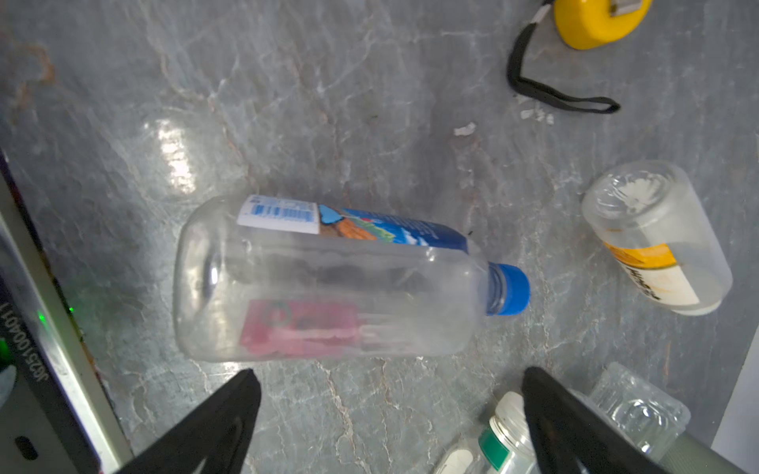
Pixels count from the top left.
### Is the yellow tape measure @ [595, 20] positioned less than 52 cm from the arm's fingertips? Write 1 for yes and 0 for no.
1

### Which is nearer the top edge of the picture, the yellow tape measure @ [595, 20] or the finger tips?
the yellow tape measure @ [595, 20]

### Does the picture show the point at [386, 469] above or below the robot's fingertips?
below

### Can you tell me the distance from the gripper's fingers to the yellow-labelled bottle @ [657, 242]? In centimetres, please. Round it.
approx 21 cm

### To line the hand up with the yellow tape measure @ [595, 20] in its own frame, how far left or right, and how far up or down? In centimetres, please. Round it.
13 cm right and 12 cm up

